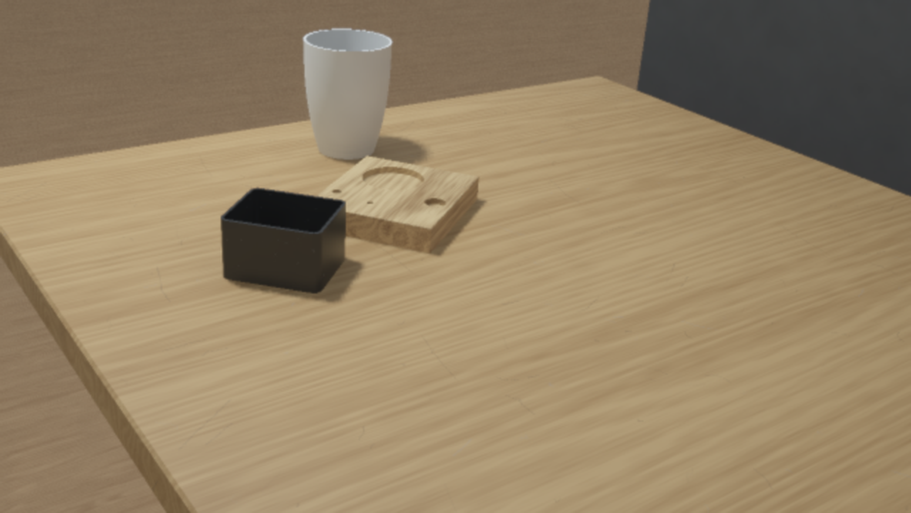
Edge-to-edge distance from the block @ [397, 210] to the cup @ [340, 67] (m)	0.040
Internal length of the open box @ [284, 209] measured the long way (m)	0.067
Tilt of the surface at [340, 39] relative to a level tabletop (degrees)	90
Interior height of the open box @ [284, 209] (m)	0.042
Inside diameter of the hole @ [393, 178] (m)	0.050
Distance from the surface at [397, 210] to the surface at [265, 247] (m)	0.124
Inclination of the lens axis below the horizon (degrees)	26
